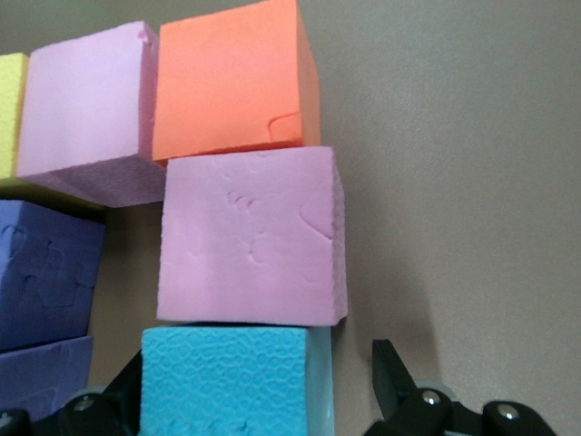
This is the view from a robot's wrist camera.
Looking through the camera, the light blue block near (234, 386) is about 11 centimetres away.
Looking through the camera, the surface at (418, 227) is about 17 centimetres away.
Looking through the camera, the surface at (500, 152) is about 17 centimetres away.
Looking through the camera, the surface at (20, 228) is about 15 centimetres away.
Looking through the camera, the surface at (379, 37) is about 19 centimetres away.
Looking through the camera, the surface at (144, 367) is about 12 centimetres away.
